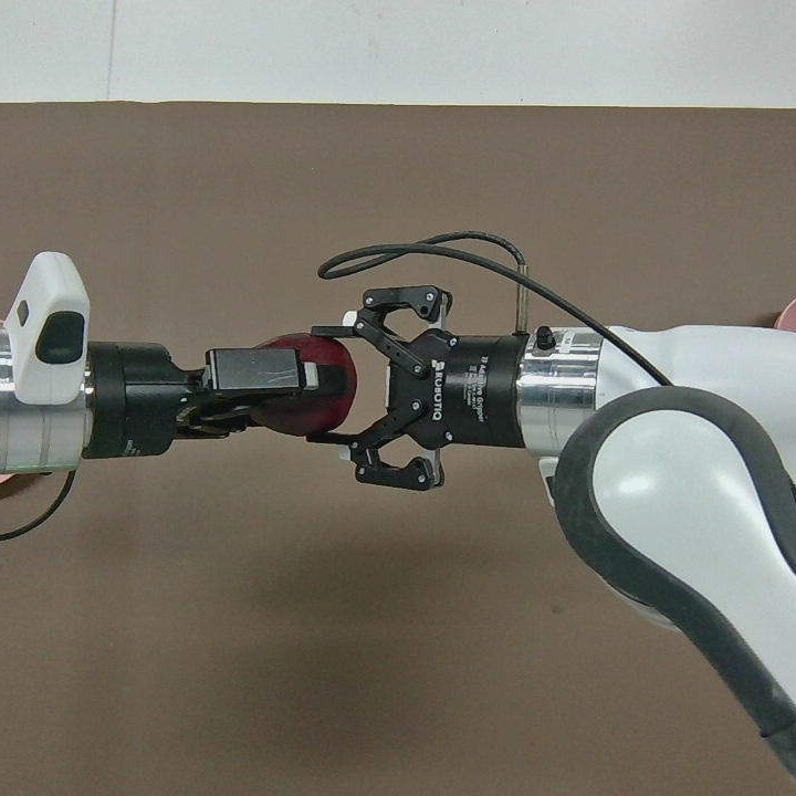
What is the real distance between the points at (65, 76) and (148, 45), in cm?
10.9
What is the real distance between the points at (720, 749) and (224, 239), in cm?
80.7
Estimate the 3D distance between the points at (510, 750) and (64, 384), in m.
0.628
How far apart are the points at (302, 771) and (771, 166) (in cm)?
89.1
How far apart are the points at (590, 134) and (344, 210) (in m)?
0.316
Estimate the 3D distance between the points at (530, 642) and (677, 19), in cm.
79.1
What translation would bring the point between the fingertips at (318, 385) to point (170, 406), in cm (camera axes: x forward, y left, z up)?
-9.6, 8.0, -1.5
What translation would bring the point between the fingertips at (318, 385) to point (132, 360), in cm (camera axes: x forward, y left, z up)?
-10.2, 10.3, 1.4
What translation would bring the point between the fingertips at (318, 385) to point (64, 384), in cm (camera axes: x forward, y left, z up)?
-14.2, 12.6, -0.2
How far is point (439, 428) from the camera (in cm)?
52.4
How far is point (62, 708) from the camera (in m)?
0.817
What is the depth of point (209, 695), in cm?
82.8
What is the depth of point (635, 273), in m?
0.901
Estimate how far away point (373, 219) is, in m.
0.911
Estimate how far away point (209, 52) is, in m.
0.937
